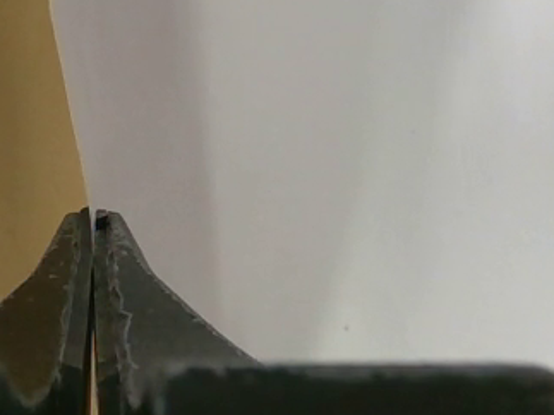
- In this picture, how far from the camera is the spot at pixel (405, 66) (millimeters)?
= 247
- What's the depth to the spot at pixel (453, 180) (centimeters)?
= 24.8
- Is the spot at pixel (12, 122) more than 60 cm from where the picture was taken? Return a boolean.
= false
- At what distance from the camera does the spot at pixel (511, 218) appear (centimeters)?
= 24.5
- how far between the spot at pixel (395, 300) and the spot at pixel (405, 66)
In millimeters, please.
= 77
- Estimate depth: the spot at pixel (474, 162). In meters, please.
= 0.246
